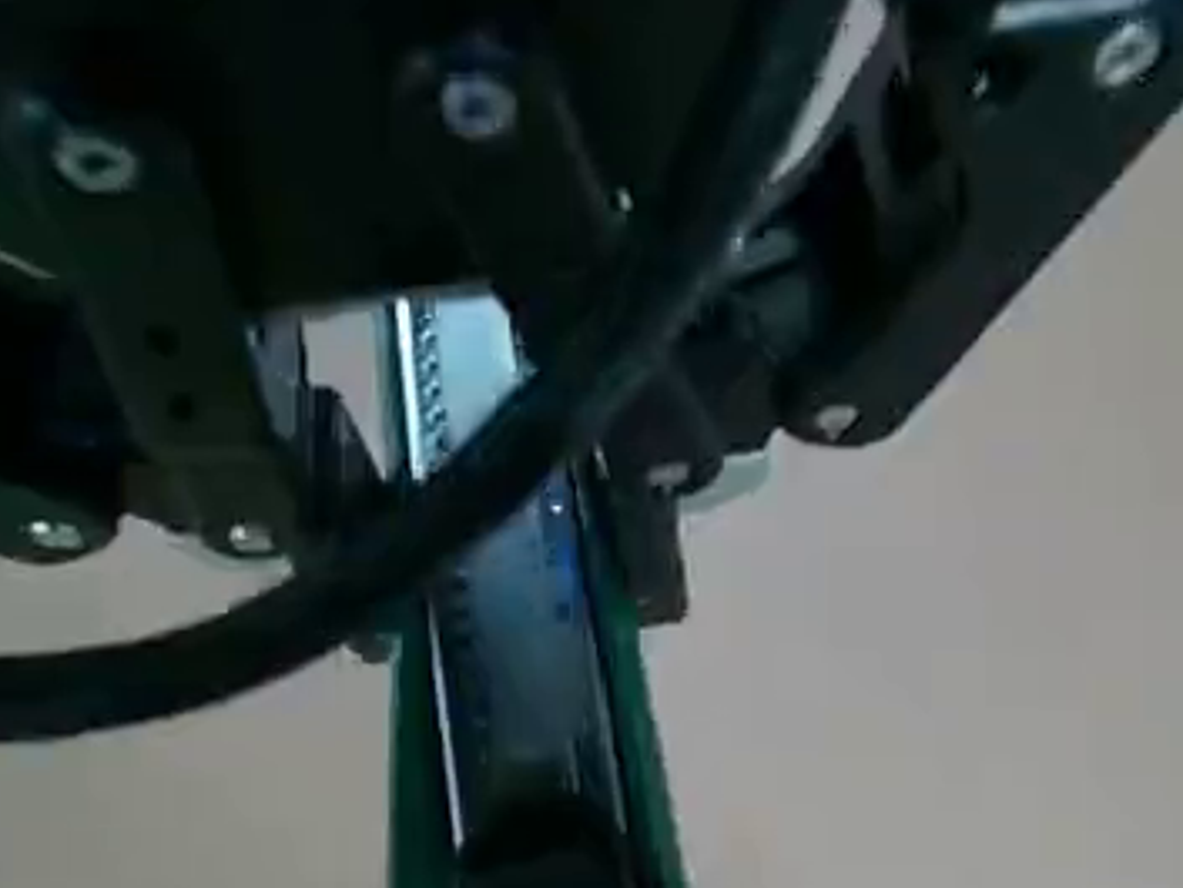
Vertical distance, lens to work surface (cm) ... 52.8
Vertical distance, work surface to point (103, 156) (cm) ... 43.9
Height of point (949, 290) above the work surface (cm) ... 40.9
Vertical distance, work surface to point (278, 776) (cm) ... 0.0
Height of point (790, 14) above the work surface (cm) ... 44.6
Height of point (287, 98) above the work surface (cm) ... 43.9
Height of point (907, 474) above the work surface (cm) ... 0.0
